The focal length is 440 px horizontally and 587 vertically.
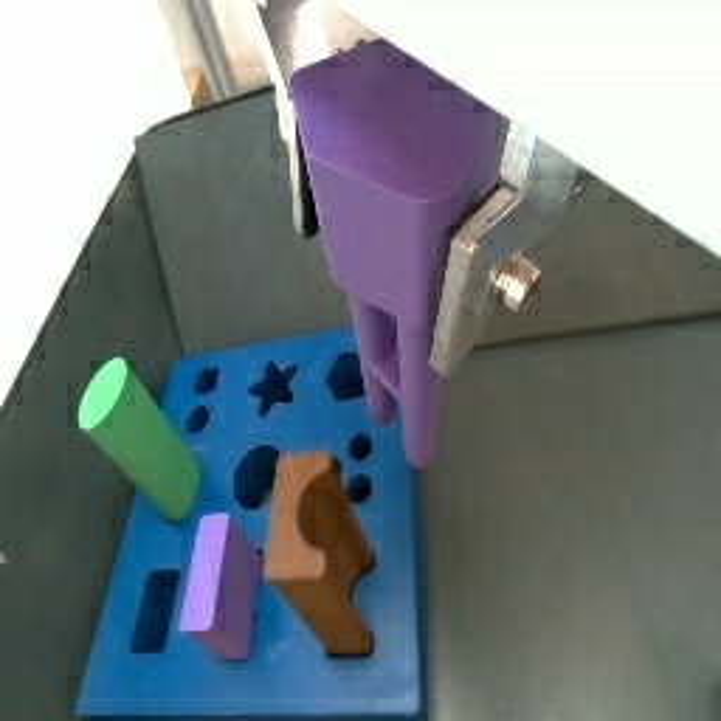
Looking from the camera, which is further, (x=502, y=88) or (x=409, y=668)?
(x=409, y=668)

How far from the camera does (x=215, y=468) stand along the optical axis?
0.361m

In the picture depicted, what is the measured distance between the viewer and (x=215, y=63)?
838 mm

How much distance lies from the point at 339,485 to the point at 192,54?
0.854 metres

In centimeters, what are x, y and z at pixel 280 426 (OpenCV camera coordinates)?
(-5.9, 3.9, 36.5)

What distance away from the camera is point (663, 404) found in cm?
34.7

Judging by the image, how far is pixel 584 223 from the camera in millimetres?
376

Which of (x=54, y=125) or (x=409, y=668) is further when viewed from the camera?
(x=54, y=125)

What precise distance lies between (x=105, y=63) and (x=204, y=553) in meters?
0.529

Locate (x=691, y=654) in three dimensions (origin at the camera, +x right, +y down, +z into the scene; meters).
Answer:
(0.208, 0.134, 0.269)

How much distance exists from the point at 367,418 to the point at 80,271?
0.265 m

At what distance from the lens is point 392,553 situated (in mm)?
292

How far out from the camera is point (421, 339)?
0.156 meters

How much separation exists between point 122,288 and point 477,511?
1.153ft

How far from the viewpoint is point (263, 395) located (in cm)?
40.0

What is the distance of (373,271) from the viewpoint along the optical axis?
14.0cm

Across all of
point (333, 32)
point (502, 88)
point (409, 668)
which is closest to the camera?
point (502, 88)

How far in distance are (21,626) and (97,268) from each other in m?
0.220

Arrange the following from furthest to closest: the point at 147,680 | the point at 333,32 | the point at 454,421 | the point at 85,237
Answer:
the point at 333,32 → the point at 85,237 → the point at 454,421 → the point at 147,680

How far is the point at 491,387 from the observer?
393mm

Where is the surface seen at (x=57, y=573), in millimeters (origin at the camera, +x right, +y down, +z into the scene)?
(-216, 116, 320)

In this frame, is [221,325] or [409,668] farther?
[221,325]

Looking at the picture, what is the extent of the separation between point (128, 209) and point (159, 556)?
257mm
